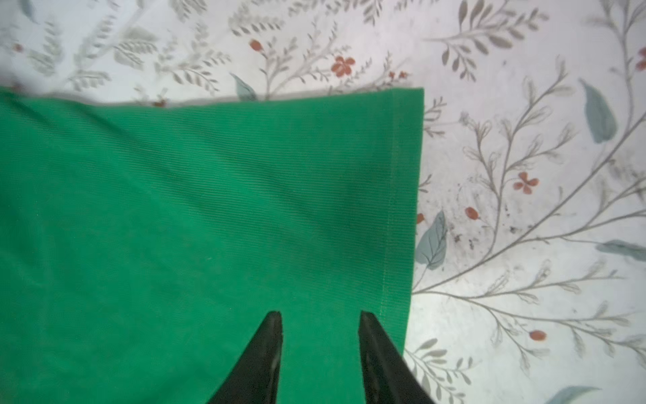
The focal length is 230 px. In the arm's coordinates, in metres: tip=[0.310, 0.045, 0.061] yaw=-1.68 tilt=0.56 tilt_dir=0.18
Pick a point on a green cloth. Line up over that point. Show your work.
Green cloth: at (182, 221)
Spot straight below the gripper: (332, 289)
Offset right in the picture ≈ -0.101 m
Offset up in the picture ≈ 0.039 m
Picture right, in the arm's axes = (cos(yaw), sin(yaw)) = (cos(-1.68), sin(-1.68)) = (-0.109, -0.994)
Picture up, in the arm's axes = (-sin(yaw), cos(yaw)) = (0.994, -0.109)
Move = offset right * picture right + offset up * picture up = -0.101 * (-0.109, -0.994) + 0.039 * (0.994, -0.109) = (0.050, 0.096) m
Goal = tip + move = (0.310, 0.045) + (0.050, 0.096) = (0.360, 0.141) m
Length of the move = sqrt(0.050^2 + 0.096^2) = 0.108 m
Lined up before the move (within 0.02 m)? 0.108 >= 0.02, so no
